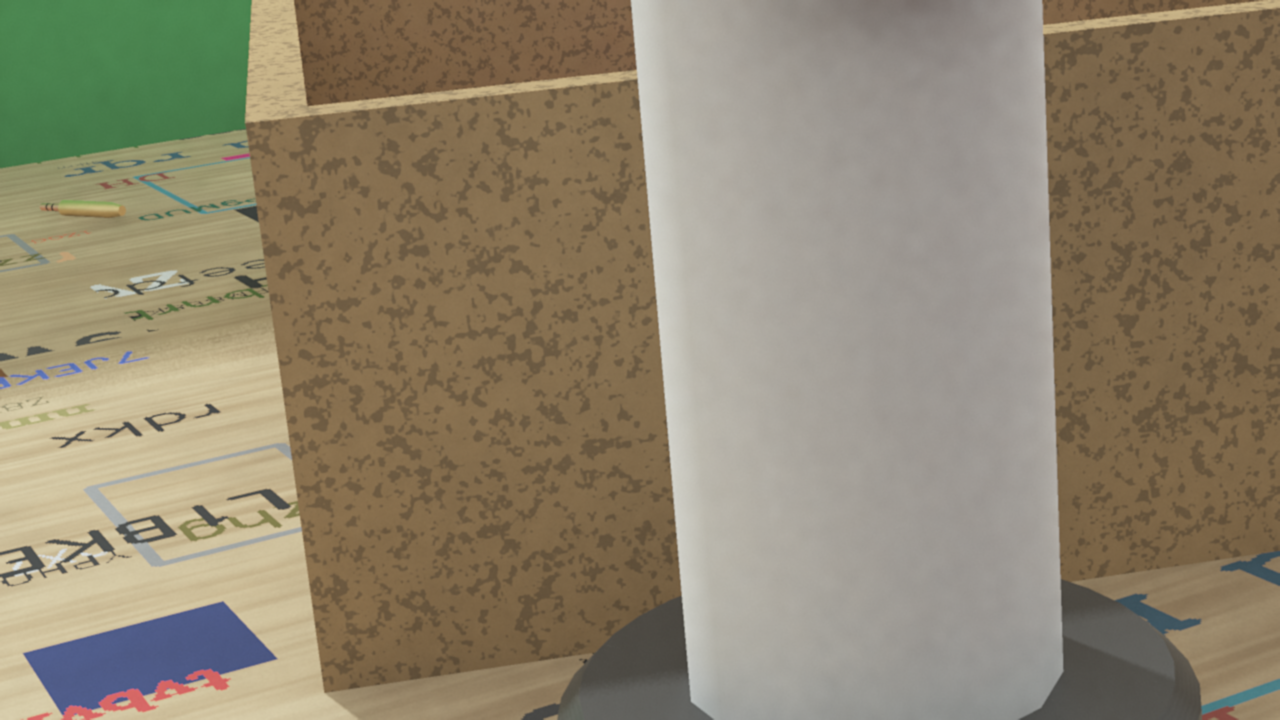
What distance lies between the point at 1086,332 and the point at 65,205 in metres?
0.618

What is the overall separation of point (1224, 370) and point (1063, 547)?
5.1 cm

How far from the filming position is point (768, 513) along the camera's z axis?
1.028 feet

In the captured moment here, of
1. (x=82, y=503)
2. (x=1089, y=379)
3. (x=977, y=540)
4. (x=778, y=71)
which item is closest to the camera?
(x=778, y=71)

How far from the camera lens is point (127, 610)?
494mm

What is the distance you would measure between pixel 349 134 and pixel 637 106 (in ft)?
0.186

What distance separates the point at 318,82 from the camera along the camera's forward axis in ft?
2.598

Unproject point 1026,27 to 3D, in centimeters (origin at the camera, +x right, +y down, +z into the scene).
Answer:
(5.5, -4.8, 30.4)

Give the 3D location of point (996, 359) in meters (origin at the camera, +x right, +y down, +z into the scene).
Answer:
(0.052, 0.000, 0.309)

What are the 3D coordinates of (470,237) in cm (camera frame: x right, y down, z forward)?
(-3.4, -2.4, 42.1)

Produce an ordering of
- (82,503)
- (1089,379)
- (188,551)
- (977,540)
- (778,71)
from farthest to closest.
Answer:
1. (82,503)
2. (188,551)
3. (1089,379)
4. (977,540)
5. (778,71)

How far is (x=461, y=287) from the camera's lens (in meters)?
0.423

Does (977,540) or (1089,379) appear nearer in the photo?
(977,540)

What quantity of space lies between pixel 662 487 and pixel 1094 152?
11.3 cm

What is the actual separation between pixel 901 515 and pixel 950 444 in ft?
0.041

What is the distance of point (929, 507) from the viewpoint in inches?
12.18

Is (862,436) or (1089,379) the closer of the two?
(862,436)

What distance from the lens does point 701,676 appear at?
0.336m

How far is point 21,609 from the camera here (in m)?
0.501

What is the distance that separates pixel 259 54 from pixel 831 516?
0.810 feet

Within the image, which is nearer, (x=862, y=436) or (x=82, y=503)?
(x=862, y=436)

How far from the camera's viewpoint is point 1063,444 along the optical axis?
1.491ft

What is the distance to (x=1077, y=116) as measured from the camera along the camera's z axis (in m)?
0.436
